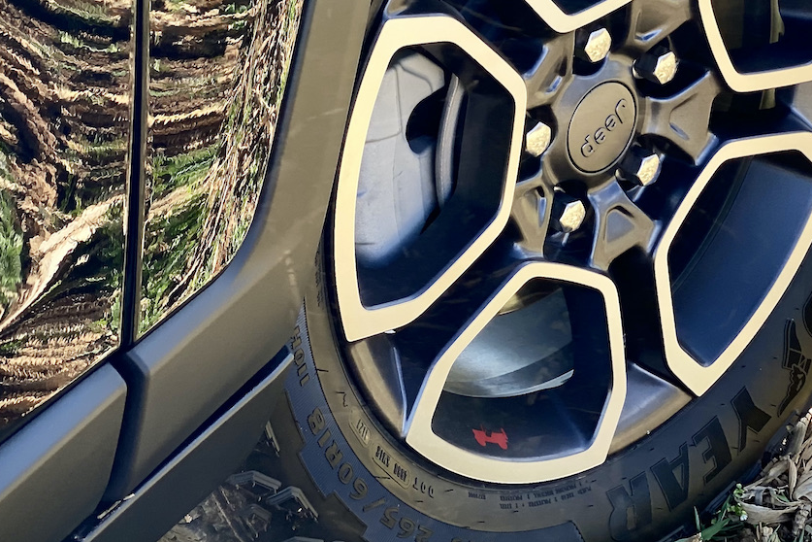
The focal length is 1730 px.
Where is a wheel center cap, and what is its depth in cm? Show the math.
Location: (600, 127)
Edge pixels: (583, 171), (618, 83)
Size in the image = √((618 − 583)² + (171 − 83)²) = 95 px
Physical size ≈ 6.4 cm
Distance from the camera = focal length × physical size / size in the image = 1730 × 6.4 / 95 = 116.5 cm
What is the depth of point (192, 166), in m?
0.886
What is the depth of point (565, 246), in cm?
119.0
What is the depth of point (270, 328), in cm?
94.7
